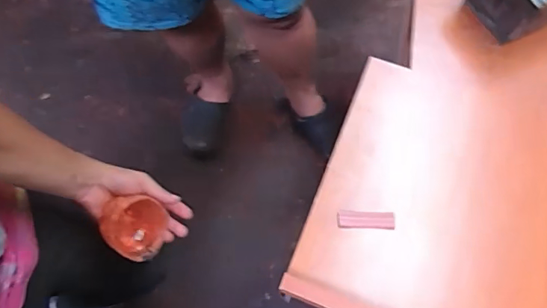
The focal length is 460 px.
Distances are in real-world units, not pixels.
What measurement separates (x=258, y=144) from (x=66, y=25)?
0.860 meters

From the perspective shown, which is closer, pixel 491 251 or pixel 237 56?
pixel 491 251

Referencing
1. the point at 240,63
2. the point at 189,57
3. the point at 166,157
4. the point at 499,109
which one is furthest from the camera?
the point at 240,63

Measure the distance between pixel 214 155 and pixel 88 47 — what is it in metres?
0.633

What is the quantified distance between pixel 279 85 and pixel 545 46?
88.1 centimetres

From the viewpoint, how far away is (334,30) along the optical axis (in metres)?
1.594

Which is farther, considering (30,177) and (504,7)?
(504,7)

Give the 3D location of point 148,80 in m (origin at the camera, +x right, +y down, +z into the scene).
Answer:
(-0.419, -0.246, 1.533)

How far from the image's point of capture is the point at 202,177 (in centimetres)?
136.4

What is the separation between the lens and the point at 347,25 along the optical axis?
1.597m

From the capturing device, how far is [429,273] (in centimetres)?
58.2

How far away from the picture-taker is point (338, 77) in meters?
1.553

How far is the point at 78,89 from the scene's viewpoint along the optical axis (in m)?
1.519

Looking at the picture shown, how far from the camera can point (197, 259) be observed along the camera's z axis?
4.133 feet

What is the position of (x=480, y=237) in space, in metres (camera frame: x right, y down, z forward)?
(0.270, 0.109, 0.598)

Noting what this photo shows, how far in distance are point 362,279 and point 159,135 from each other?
0.986m

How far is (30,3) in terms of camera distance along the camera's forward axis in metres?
1.686

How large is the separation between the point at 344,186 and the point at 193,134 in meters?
0.859

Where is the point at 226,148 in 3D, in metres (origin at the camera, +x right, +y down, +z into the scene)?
(-0.141, -0.017, 1.388)

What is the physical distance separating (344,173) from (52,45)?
135.6cm

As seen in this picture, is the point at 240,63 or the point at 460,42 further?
the point at 240,63

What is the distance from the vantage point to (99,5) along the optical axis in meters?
0.877

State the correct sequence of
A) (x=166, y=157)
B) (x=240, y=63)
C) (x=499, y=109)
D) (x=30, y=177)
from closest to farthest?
(x=30, y=177), (x=499, y=109), (x=166, y=157), (x=240, y=63)
